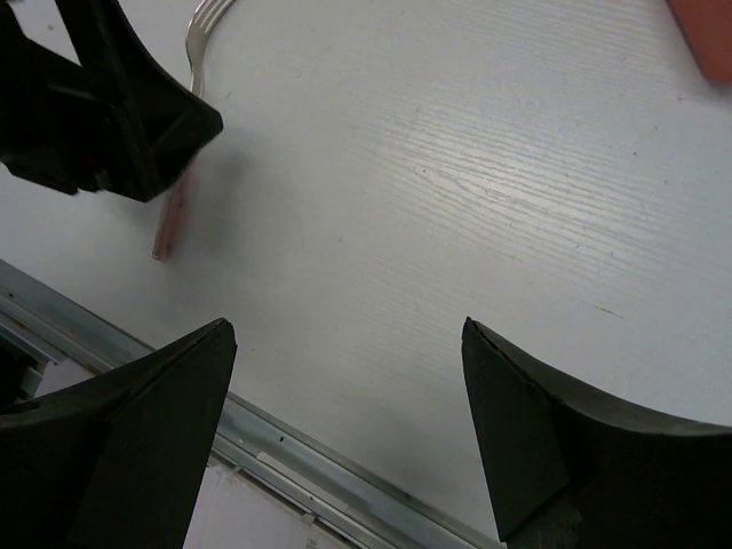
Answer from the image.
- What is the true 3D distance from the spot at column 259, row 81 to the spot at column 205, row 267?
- 14.3 centimeters
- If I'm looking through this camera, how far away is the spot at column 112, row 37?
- 18.2 centimeters
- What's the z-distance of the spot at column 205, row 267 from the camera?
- 33.6 centimeters
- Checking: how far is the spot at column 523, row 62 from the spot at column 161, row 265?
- 29.4 centimeters
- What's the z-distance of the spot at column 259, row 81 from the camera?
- 32.9 centimeters
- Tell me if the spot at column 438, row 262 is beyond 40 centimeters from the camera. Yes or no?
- no
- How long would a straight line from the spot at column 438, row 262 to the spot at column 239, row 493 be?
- 21.5 centimeters
